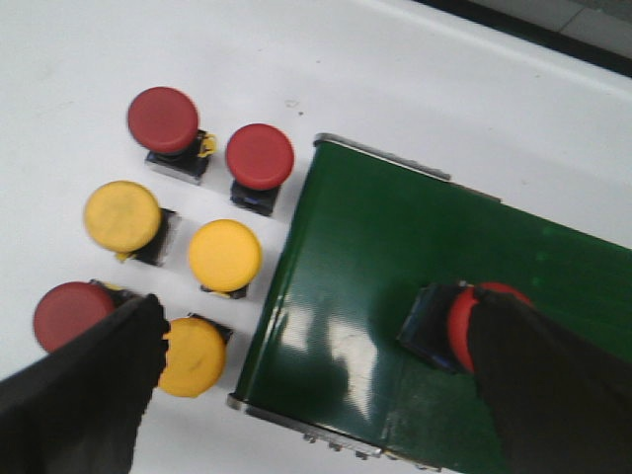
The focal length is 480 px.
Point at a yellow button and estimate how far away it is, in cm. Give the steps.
Position in the image: (121, 212)
Edges: (96, 190), (148, 242)
Size in the image = √((148 - 96)² + (242 - 190)²) = 74 px
Physical size ≈ 3.8 cm
Distance from the camera = focal length · physical size / size in the image = 480 · 3.8 / 74 = 24.6 cm
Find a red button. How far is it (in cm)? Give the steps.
Position in the image: (260, 153)
Edges: (245, 126), (275, 186)
Size in the image = √((275 - 245)² + (186 - 126)²) = 67 px
Physical size ≈ 3.7 cm
Distance from the camera = focal length · physical size / size in the image = 480 · 3.7 / 67 = 26.5 cm
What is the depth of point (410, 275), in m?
0.268
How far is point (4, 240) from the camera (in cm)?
31.3
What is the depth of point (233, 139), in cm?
26.5
